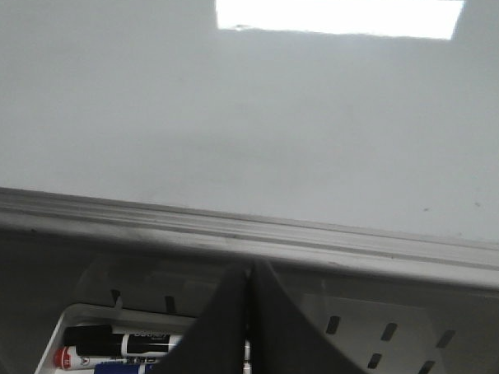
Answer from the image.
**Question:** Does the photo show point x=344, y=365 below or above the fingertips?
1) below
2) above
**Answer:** 1)

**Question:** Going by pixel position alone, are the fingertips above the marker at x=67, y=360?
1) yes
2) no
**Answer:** 1)

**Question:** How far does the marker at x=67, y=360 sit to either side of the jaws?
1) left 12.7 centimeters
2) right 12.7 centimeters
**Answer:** 1)

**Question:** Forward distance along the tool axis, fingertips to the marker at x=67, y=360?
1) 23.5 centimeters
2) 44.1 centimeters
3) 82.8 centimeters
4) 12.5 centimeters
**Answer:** 4)

